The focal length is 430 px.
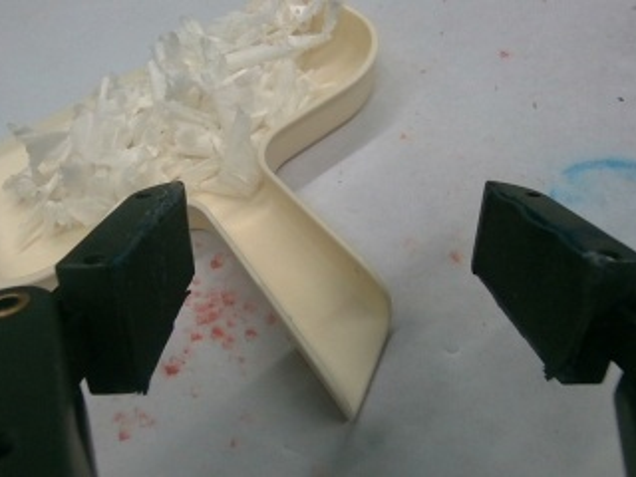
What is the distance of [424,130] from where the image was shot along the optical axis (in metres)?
0.164

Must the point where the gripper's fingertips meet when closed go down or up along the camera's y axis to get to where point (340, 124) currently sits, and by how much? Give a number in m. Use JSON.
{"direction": "up", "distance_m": 0.040}

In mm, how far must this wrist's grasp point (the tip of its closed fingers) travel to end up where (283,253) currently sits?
41

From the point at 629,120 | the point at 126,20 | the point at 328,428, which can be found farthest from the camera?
the point at 126,20

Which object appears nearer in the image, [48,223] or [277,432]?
[277,432]

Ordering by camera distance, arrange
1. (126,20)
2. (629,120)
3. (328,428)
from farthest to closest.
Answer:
(126,20), (629,120), (328,428)

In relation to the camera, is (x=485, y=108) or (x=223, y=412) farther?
(x=485, y=108)

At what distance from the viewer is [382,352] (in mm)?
123

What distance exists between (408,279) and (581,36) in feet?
0.438

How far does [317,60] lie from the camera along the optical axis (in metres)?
0.184

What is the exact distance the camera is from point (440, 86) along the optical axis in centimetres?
17.5

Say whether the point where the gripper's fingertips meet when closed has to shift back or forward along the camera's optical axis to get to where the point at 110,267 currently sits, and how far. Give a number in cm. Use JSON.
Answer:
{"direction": "back", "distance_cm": 4.0}

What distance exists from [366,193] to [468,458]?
0.283ft

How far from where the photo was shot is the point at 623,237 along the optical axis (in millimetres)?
131

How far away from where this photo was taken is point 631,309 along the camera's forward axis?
0.069 meters

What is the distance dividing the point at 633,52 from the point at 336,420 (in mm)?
179

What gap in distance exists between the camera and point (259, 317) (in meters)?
0.134

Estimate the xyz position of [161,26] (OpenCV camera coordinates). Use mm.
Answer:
(-83, -113, 228)

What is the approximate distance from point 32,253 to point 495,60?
0.650 feet

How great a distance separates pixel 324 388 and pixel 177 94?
11.3 centimetres

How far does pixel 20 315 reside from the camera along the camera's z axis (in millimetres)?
66

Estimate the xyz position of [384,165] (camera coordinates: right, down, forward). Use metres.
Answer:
(0.024, -0.026, 0.158)

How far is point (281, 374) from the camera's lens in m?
0.124

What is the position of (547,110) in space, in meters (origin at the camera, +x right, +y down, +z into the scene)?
(0.085, -0.048, 0.161)

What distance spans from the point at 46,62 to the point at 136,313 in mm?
215

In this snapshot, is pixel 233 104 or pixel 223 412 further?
pixel 233 104

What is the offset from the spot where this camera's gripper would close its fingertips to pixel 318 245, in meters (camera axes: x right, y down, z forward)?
(-0.003, 0.007, 0.037)
